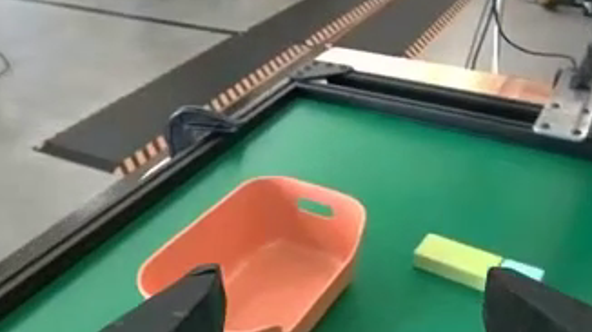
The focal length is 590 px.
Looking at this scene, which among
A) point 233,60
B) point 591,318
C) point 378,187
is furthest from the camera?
point 233,60

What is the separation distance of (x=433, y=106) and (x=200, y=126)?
26.6cm

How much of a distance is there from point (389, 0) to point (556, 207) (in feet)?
12.218

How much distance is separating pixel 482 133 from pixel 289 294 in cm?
31.4

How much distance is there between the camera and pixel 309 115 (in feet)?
2.290

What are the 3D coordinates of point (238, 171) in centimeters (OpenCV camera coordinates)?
(-5.8, 0.6, 60.0)

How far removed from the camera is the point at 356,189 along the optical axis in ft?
1.828

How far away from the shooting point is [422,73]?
773 millimetres

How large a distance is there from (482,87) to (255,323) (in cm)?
46.0

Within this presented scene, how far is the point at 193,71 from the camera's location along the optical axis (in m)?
3.156

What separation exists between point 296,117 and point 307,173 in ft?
0.410

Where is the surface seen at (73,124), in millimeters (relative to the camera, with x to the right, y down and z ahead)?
(-1022, -190, 2721)

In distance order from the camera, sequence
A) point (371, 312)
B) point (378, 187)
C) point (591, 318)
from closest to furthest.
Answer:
point (591, 318) < point (371, 312) < point (378, 187)

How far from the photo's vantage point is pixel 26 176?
2.350 meters

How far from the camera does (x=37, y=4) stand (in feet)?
14.235

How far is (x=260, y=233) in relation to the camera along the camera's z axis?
47.6 centimetres

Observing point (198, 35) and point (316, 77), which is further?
point (198, 35)

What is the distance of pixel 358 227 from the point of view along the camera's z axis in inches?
16.73

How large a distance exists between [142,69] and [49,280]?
9.490 feet

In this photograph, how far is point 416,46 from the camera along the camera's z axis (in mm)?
3303

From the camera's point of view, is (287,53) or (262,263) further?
(287,53)

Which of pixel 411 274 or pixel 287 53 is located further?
pixel 287 53

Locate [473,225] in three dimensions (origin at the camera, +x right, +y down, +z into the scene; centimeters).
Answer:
(15.2, 5.2, 50.0)
